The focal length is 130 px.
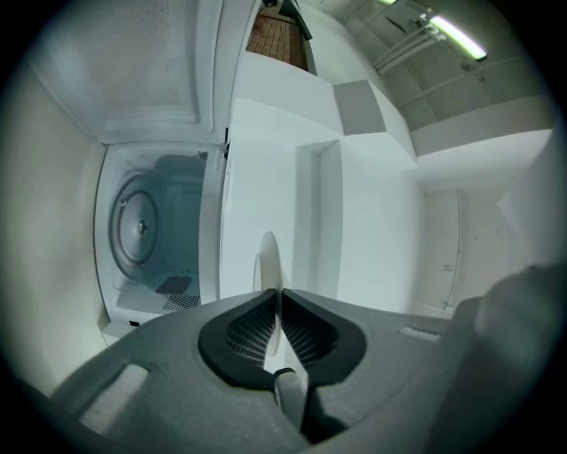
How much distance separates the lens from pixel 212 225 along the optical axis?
0.194 m

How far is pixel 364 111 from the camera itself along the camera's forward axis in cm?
49.7

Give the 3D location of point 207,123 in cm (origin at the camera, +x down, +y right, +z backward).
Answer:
(-13.1, -9.8, -13.8)

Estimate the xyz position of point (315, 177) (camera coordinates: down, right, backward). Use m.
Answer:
(-0.251, 0.185, -0.702)

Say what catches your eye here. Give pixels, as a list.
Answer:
- plate [267, 262]

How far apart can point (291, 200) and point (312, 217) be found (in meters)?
0.143

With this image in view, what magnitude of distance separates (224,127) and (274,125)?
459 mm

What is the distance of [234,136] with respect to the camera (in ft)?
1.748

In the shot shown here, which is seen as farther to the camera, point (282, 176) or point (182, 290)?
point (282, 176)

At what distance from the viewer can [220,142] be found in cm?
17.9

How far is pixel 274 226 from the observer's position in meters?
0.605

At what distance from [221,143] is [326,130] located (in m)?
0.540

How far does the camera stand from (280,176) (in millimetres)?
622

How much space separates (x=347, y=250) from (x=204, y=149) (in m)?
0.627

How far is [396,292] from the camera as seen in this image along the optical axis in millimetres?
857

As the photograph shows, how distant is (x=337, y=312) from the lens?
0.064 m

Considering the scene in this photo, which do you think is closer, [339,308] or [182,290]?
[339,308]

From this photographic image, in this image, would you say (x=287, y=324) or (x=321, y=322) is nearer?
(x=321, y=322)
